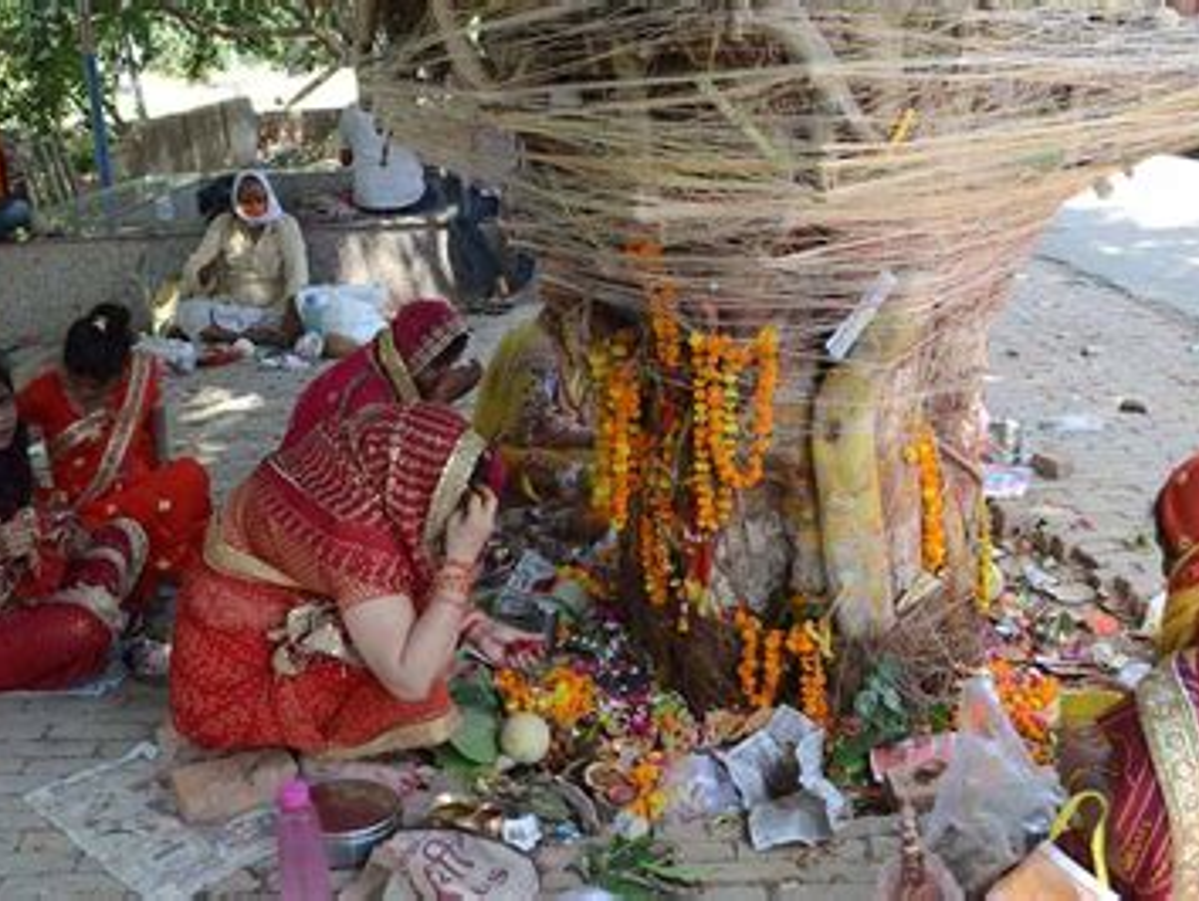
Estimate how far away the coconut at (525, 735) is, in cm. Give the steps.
Edges: (498, 738), (552, 738)
Physical size: about 13.0 cm
Apparent size = 552 - 498 = 54 px
Focal length: about 1370 px
Distance = focal length * physical size / apparent size = 1370 * 13.0 / 54 = 329.8 cm
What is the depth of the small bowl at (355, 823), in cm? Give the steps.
Edges: (312, 803), (401, 804)
Physical size: about 19.5 cm
Apparent size = sqrt((401 - 312)^2 + (804 - 803)^2) = 89 px
Distance = focal length * physical size / apparent size = 1370 * 19.5 / 89 = 300.2 cm
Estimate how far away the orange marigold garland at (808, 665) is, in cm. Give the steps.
Edges: (810, 619), (811, 718)
Physical size: about 23.9 cm
Apparent size = sqrt((811 - 810)^2 + (718 - 619)^2) = 99 px
Distance = focal length * physical size / apparent size = 1370 * 23.9 / 99 = 330.7 cm
